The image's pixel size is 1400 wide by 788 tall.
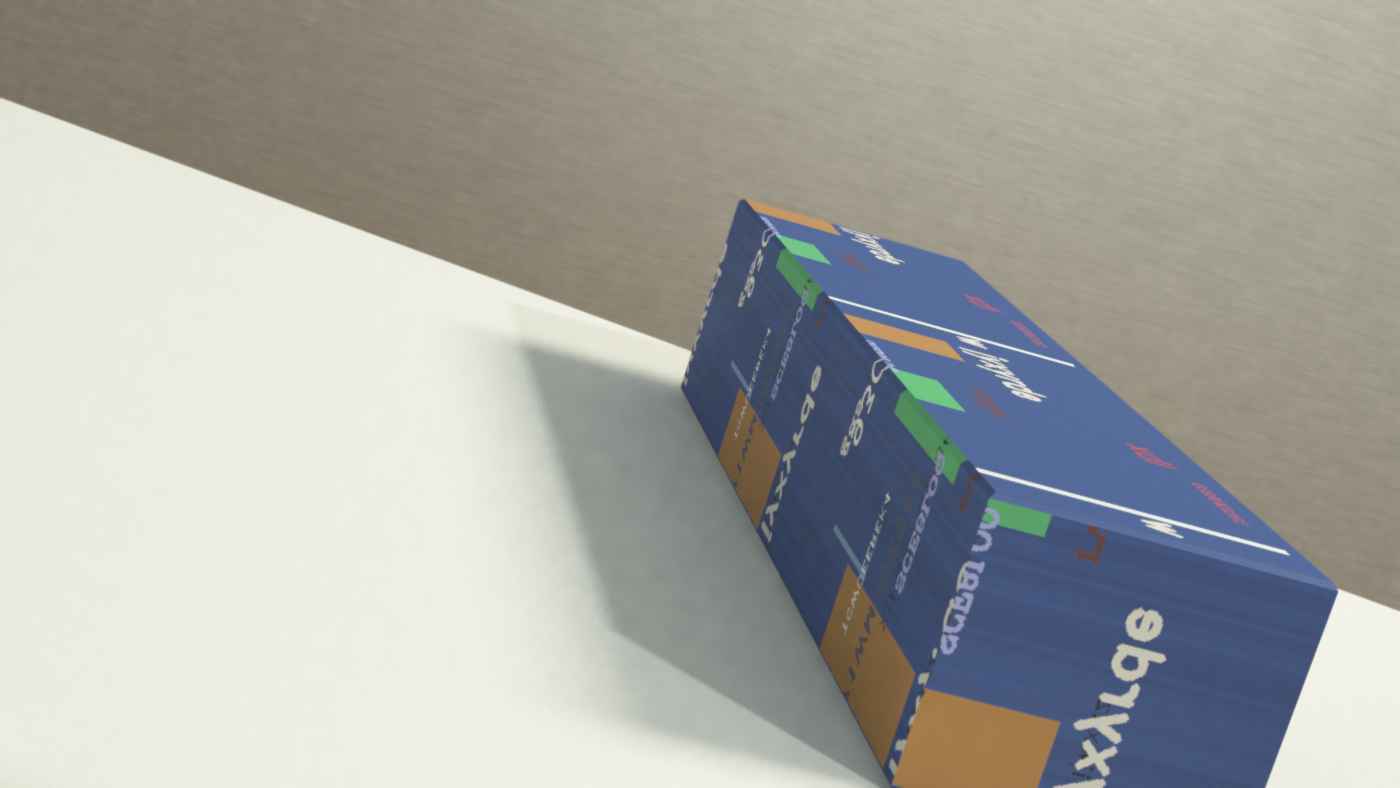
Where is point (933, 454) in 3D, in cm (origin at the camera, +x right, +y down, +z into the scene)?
(3.0, 0.8, 33.8)

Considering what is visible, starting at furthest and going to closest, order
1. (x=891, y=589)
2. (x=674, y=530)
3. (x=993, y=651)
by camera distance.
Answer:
(x=674, y=530), (x=891, y=589), (x=993, y=651)

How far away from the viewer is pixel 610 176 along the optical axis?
10.169ft

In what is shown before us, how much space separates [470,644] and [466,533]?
1.86 inches

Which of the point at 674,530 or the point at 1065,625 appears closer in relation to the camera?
the point at 1065,625

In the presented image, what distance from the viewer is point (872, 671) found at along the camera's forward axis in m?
0.339

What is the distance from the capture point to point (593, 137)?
3.088 metres

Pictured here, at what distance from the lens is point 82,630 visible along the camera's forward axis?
291mm

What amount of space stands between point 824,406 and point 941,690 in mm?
88

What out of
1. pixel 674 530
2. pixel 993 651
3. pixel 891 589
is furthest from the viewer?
pixel 674 530

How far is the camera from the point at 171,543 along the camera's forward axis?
32.9 centimetres

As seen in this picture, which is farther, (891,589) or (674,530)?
(674,530)

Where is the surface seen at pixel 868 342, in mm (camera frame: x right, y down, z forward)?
(25, -8, 387)

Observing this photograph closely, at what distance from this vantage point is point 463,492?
392 mm

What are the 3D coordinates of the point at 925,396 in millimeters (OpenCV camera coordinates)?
(31, 0, 359)

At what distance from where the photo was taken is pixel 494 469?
1.345 ft

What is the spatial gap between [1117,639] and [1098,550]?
1.2cm

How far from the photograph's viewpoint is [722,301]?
0.490m

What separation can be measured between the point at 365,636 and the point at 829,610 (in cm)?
7.6

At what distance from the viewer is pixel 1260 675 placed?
323mm

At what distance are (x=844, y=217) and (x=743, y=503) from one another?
8.887 feet

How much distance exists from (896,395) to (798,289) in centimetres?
7.5

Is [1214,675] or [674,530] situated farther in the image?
[674,530]
